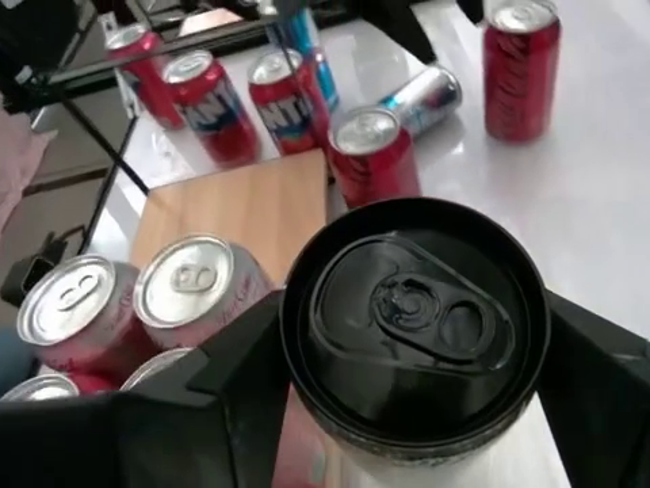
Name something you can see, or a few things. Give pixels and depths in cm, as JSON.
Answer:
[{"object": "black-topped can", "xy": [412, 319], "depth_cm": 9.0}]

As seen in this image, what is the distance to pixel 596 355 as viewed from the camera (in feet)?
0.24

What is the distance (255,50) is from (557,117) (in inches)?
18.95

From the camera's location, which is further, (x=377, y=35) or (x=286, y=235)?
(x=377, y=35)

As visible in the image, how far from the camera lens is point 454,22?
0.61 meters

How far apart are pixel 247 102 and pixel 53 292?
1.435 ft

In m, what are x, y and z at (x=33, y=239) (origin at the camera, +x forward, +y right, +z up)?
(2.042, -1.269, 0.021)

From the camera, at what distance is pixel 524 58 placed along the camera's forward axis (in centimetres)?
35.1

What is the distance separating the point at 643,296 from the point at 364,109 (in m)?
0.26

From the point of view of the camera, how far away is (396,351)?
0.290 feet

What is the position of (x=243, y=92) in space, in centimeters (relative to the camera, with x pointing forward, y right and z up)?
(64.6, -11.6, 21.8)

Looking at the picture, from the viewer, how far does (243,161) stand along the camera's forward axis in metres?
0.52

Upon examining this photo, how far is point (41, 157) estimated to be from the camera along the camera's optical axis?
8.055 feet

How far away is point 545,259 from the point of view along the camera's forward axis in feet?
1.15

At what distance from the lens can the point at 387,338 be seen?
0.296 ft

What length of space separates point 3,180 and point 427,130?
2.53 metres

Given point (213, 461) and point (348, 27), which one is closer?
point (213, 461)

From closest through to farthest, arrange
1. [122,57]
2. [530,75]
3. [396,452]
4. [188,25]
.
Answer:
[396,452] → [530,75] → [122,57] → [188,25]
